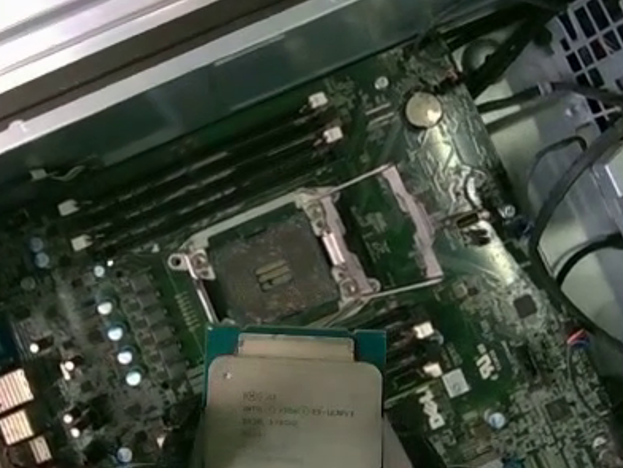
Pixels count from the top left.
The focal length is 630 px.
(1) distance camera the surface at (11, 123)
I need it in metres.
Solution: 0.197 m
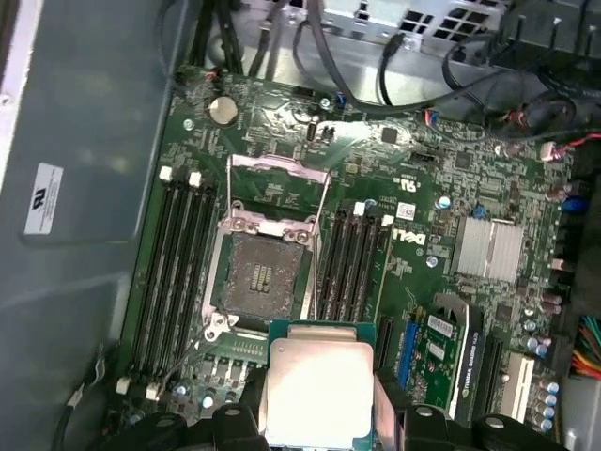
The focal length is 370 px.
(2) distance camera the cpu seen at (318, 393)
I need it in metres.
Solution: 0.147 m
